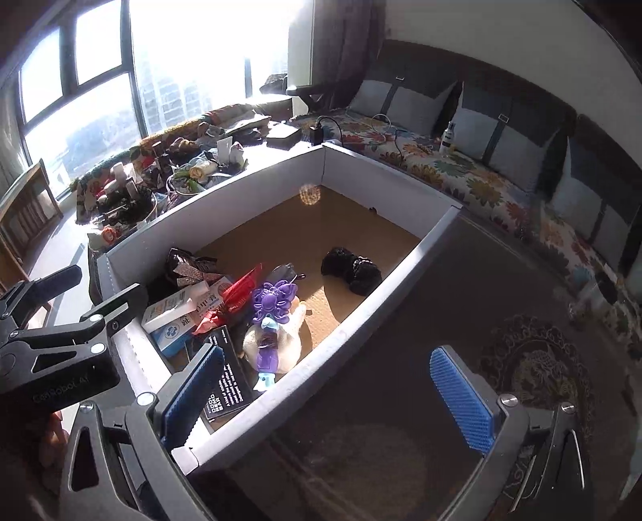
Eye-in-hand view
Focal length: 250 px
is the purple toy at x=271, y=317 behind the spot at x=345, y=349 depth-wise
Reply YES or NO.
YES
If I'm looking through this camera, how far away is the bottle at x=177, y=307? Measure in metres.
0.265 m
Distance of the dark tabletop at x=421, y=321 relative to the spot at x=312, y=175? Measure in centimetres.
36.4 cm
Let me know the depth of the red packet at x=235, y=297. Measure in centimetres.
28.4 cm
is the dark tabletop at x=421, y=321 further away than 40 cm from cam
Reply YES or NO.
NO
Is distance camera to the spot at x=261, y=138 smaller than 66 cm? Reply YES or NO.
NO
